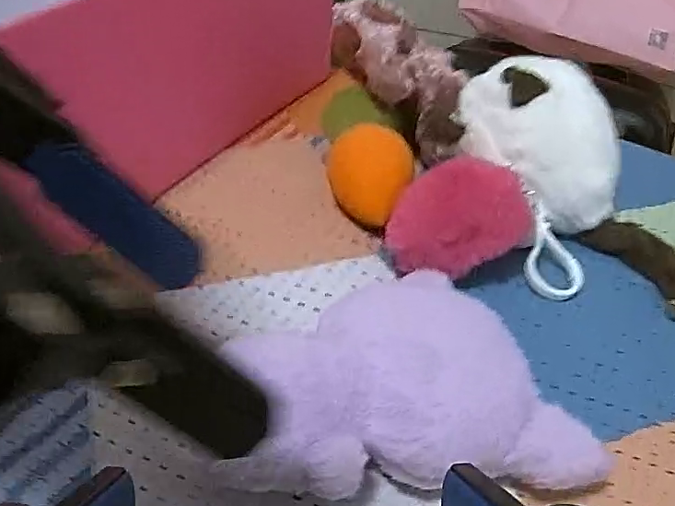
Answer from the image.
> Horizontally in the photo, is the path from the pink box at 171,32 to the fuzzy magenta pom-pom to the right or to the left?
right
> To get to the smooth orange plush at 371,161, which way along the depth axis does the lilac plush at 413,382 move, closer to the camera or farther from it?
farther
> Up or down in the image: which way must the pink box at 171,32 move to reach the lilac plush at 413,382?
down
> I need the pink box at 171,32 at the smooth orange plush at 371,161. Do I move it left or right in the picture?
right
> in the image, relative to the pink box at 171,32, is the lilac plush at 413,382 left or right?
right
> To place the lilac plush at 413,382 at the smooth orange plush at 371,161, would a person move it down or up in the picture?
up
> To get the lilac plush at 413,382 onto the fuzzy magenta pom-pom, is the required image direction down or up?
up
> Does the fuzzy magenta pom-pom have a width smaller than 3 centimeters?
no
